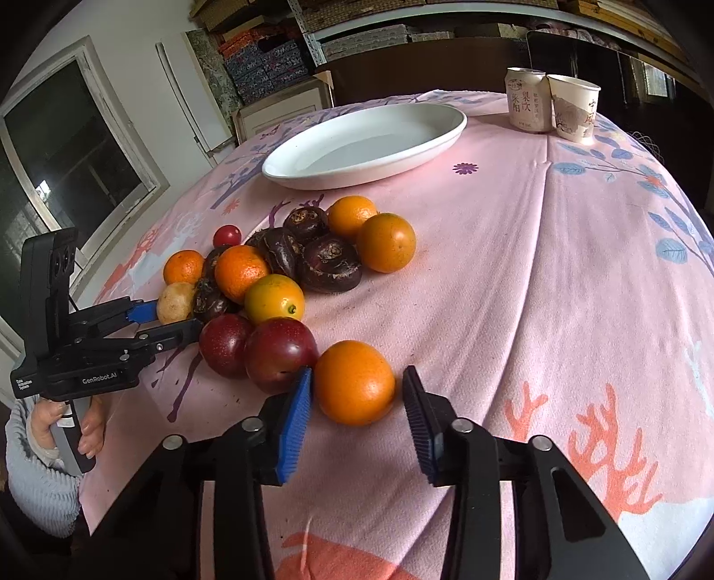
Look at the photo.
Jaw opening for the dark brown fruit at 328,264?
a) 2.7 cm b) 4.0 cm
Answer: b) 4.0 cm
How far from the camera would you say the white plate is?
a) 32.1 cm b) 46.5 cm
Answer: a) 32.1 cm
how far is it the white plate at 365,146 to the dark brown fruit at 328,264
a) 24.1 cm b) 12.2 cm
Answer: a) 24.1 cm
